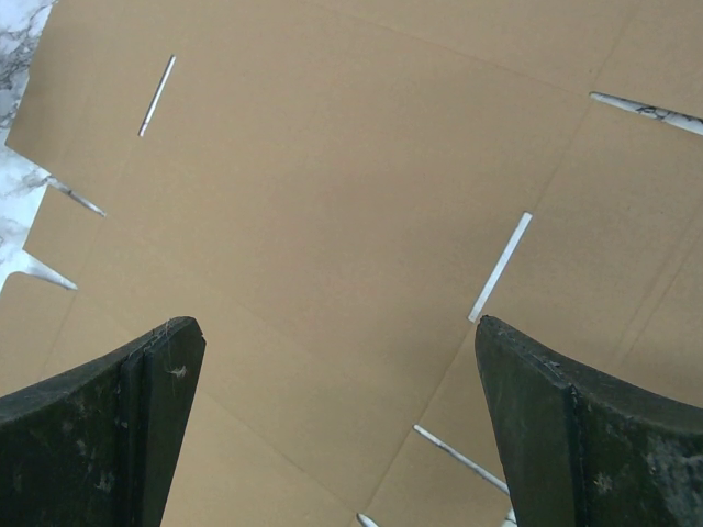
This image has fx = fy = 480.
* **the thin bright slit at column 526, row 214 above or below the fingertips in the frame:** above
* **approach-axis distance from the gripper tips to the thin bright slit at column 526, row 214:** 0.085 m
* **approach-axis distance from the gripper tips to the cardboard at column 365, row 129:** 0.148 m
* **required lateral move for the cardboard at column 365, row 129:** right
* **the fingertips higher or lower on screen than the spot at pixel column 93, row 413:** higher
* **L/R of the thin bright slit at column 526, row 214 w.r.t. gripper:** right
